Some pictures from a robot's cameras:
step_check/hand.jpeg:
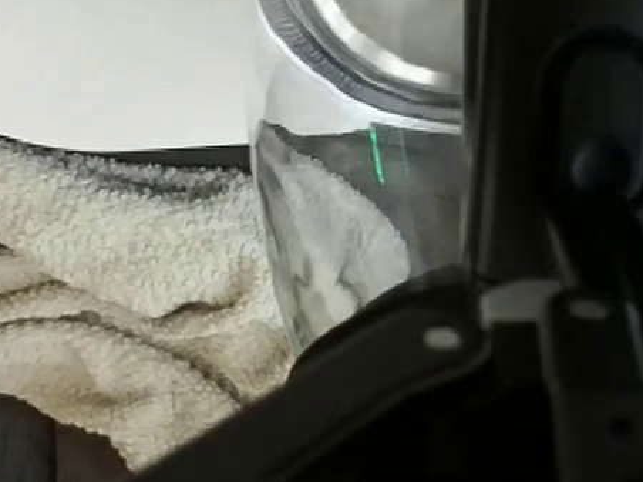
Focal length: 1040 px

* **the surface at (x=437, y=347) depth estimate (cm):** 11.8
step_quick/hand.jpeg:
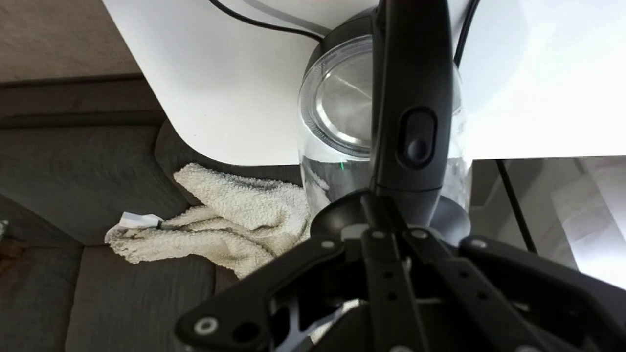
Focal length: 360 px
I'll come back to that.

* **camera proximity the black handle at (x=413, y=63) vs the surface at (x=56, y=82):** black handle at (x=413, y=63)
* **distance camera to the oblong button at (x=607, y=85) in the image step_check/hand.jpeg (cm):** 15.8
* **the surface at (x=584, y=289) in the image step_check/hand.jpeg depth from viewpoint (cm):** 12.9
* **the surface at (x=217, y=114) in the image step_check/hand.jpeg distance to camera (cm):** 48.3
